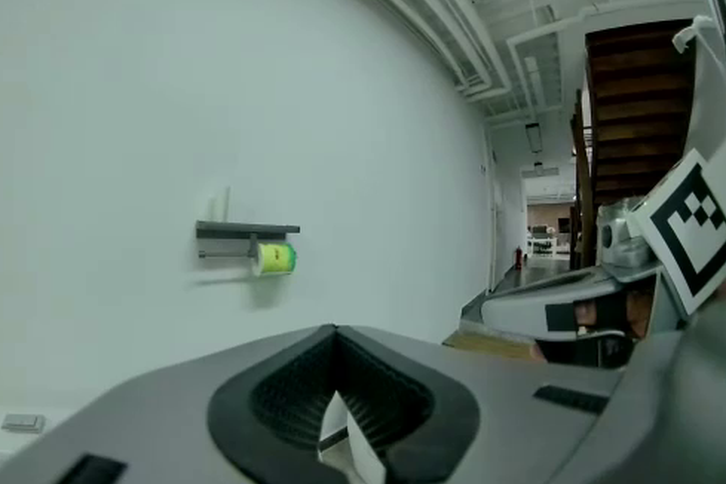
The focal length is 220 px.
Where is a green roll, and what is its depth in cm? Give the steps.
Position in the image: (276, 260)
Endpoints: (257, 259), (296, 259)
Apparent size = 296 − 257 = 39 px
Physical size ≈ 11.0 cm
Depth = focal length × physical size / apparent size = 220 × 11.0 / 39 = 62.1 cm
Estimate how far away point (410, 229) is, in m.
1.22
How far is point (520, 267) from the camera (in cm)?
347.2
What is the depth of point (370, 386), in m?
0.08
